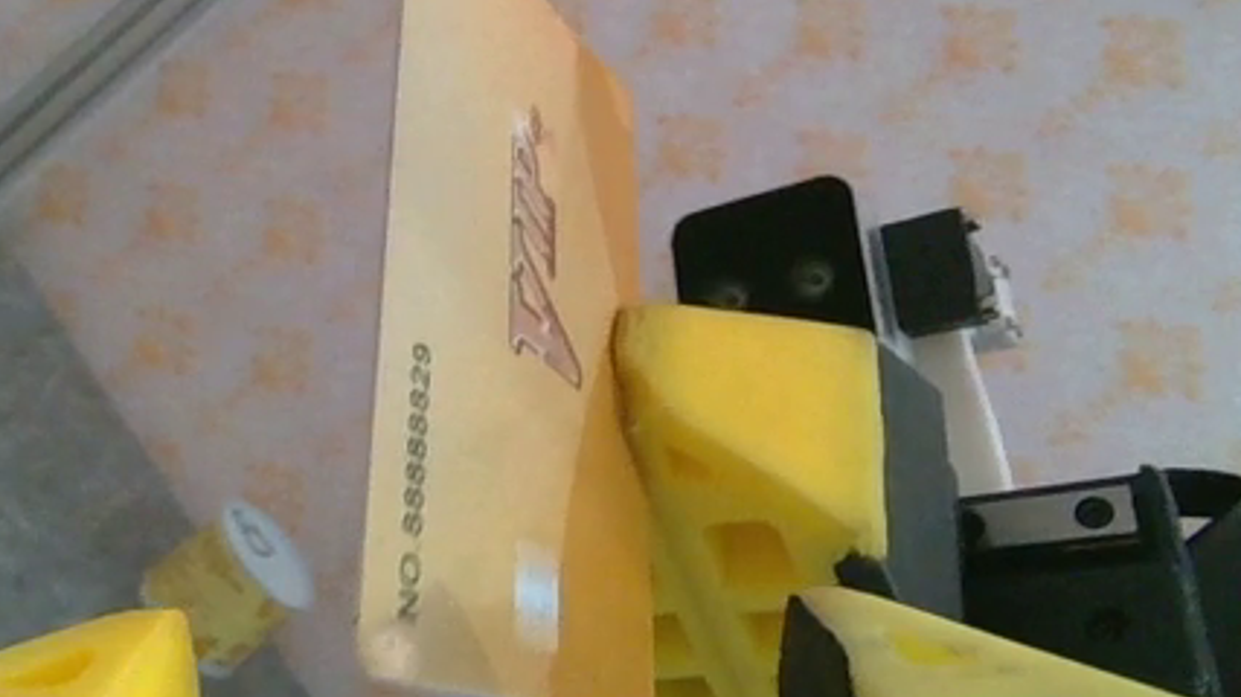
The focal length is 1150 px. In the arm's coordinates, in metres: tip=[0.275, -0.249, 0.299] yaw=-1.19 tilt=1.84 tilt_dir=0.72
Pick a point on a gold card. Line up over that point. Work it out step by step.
Gold card: at (504, 590)
Where the gripper would land: (460, 688)
Error right in the picture ≈ 0.000 m
Error up in the picture ≈ 0.013 m
Picture right, in the arm's axes = (cos(yaw), sin(yaw)) = (cos(-1.19), sin(-1.19)) = (0.372, -0.928)
Picture up, in the arm's axes = (-sin(yaw), cos(yaw)) = (0.928, 0.372)
Move = error right × picture right + error up × picture up = 0.000 × (0.372, -0.928) + 0.013 × (0.928, 0.372) = (0.012, 0.005) m
Target = tip + move = (0.275, -0.249) + (0.012, 0.005) = (0.287, -0.244) m
Length of the move = √(0.012² + 0.005²) = 0.013 m
Lined up before moving (within 0.02 m)? 0.013 < 0.02, so yes
